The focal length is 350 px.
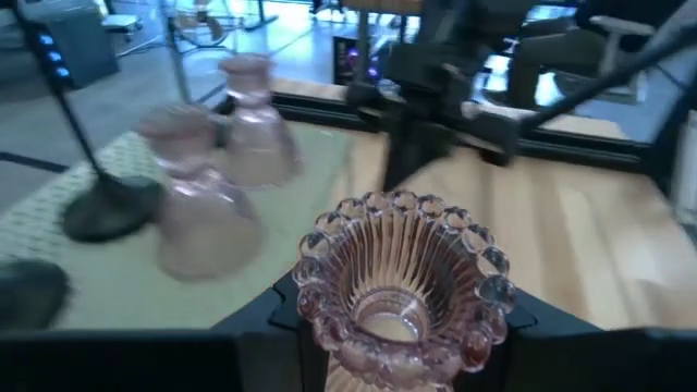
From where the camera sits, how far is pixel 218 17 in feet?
13.698

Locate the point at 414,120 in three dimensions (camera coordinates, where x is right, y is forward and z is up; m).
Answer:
(0.058, 0.327, 0.074)

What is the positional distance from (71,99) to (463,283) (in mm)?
4086

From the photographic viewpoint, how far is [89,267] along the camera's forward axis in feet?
0.742

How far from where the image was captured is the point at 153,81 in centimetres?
349.2

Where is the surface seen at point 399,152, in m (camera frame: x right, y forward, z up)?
(0.047, 0.348, 0.046)

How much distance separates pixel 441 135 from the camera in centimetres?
33.0

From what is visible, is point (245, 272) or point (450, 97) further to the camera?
point (450, 97)

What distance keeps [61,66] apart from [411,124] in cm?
416.5

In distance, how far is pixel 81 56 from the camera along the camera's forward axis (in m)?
3.341

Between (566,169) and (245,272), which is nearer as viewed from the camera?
(245,272)

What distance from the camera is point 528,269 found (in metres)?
0.429

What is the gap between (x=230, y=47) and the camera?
415.5 centimetres

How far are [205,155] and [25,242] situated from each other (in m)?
0.157

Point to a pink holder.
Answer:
[402, 285]

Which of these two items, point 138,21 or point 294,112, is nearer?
point 294,112

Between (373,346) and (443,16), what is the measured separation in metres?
0.315

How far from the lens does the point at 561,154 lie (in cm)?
62.8
